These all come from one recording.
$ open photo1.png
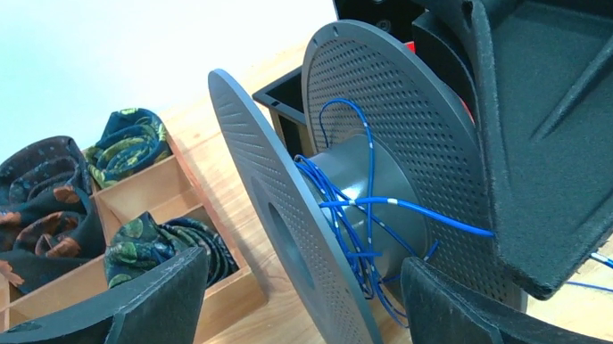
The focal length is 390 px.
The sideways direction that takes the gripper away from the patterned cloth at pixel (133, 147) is right.
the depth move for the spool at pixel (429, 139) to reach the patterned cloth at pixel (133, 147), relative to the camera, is farther
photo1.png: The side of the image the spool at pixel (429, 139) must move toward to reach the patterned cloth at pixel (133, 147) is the left.
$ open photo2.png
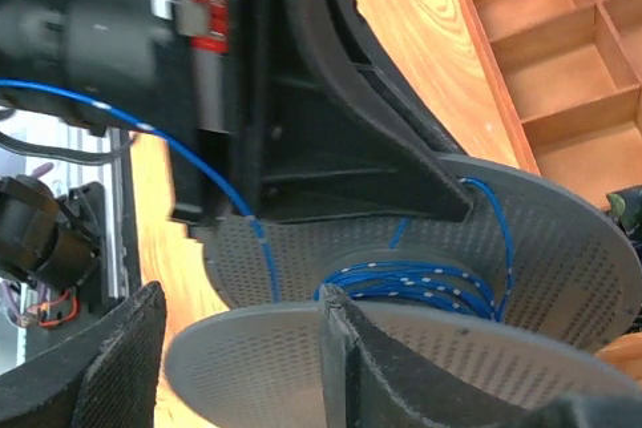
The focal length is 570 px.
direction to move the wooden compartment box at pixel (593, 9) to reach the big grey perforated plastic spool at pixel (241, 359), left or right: left
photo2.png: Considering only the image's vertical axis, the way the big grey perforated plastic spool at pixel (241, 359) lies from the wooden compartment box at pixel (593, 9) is down.
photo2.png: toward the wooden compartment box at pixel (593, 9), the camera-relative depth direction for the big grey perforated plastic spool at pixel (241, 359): farther
